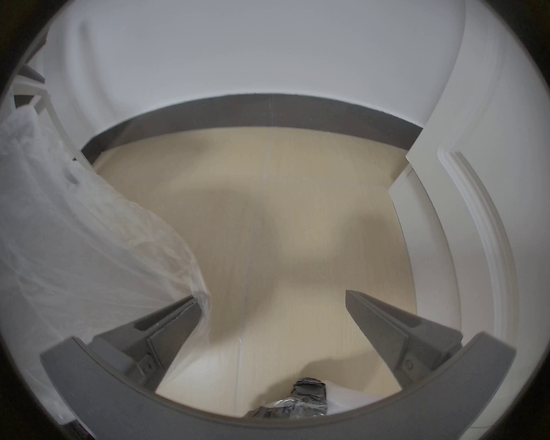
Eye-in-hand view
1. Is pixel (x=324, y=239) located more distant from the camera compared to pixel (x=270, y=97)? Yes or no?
no
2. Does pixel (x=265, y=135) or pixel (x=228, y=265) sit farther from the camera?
pixel (x=265, y=135)
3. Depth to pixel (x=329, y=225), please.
0.228 m
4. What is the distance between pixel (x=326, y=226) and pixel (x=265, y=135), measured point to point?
0.279 m
